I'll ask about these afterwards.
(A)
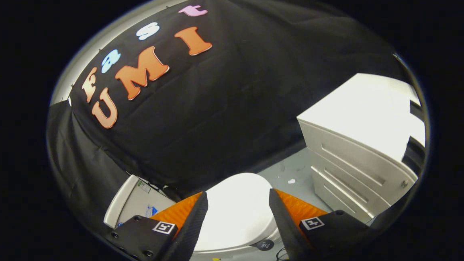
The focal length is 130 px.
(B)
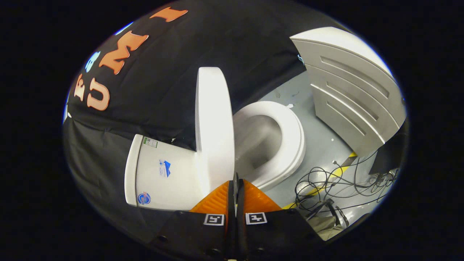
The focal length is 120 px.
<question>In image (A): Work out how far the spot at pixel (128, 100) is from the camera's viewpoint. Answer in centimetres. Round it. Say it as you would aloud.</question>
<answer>Sixty-eight centimetres.</answer>
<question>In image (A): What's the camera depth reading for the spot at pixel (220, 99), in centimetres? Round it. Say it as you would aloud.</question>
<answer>Eighty-three centimetres.</answer>
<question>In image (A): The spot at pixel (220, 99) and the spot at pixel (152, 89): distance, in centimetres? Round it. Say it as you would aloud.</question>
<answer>Forty-seven centimetres.</answer>
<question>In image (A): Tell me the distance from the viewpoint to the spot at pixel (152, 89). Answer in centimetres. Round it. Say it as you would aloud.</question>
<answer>Seventy-one centimetres.</answer>
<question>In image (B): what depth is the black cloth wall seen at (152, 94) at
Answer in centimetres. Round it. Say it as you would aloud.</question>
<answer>Sixty-seven centimetres.</answer>
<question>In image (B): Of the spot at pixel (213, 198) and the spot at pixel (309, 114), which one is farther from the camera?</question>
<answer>The spot at pixel (309, 114).</answer>
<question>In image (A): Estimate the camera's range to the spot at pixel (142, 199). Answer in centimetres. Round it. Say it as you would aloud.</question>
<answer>Thirty-nine centimetres.</answer>
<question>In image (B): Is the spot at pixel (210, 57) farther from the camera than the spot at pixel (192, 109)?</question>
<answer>No.</answer>
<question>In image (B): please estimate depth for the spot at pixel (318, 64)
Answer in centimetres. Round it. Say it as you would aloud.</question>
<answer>Twenty centimetres.</answer>
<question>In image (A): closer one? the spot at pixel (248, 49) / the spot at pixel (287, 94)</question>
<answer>The spot at pixel (248, 49).</answer>
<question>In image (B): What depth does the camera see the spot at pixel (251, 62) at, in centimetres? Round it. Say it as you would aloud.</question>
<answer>Seventy-two centimetres.</answer>
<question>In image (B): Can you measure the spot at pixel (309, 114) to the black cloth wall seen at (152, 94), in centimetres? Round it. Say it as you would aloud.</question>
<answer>One hundred five centimetres.</answer>
